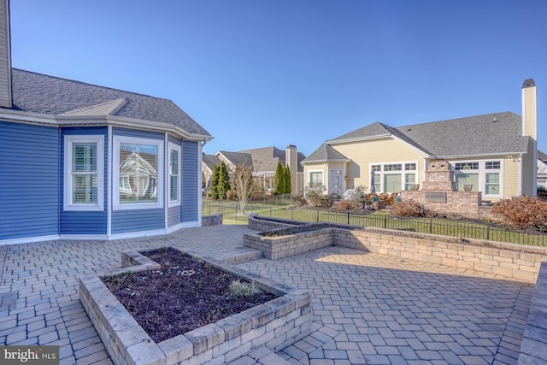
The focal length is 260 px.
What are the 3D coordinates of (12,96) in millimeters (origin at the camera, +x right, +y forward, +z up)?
(-7043, 7074, 2328)

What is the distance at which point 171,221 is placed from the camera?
9047 millimetres

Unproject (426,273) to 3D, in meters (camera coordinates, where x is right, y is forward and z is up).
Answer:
(3.21, 5.49, -1.90)

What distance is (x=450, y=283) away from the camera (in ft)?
16.1

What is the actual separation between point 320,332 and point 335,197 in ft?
47.4

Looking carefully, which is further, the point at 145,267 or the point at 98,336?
the point at 145,267

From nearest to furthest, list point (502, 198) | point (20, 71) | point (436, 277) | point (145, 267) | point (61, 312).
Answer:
point (61, 312) < point (145, 267) < point (436, 277) < point (20, 71) < point (502, 198)

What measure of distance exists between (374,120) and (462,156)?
7162mm

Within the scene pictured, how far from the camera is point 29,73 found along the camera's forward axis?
9.27 m

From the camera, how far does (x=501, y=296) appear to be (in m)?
4.34

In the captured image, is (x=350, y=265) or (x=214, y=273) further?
(x=350, y=265)

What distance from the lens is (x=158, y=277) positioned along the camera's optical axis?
394 cm

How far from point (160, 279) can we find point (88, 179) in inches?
218

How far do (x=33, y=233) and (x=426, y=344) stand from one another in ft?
30.8

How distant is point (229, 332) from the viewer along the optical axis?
2.29 metres

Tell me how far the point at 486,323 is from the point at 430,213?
10.4m

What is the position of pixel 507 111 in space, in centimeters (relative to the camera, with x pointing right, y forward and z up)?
(1629, 1828, 494)

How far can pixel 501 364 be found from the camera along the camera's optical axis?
261 cm

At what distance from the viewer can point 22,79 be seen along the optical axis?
8781mm

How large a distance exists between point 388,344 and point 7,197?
9.31m

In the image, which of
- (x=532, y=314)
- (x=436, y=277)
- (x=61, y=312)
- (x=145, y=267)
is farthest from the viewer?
(x=436, y=277)

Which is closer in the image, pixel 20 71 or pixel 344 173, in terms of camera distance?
pixel 20 71

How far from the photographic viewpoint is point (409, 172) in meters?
17.5
